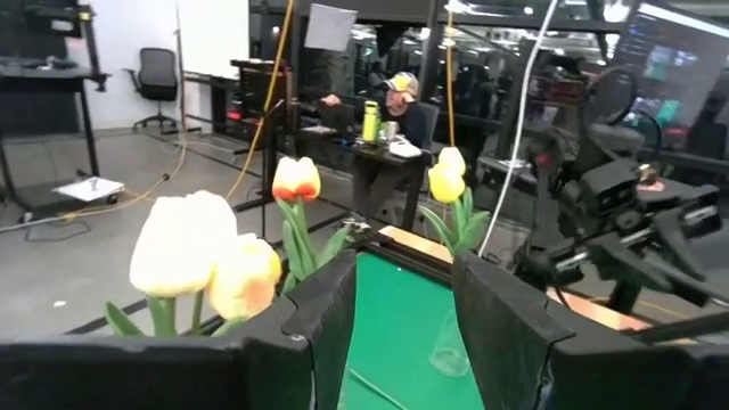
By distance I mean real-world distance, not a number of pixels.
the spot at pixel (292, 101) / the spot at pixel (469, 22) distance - 1.81 m
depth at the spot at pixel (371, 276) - 0.77 m
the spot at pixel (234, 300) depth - 0.17 m
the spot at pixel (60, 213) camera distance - 2.46 m
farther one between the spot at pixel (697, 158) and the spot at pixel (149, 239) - The spot at pixel (697, 158)
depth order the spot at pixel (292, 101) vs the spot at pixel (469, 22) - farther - The spot at pixel (469, 22)
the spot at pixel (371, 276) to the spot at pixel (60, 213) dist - 2.67 m
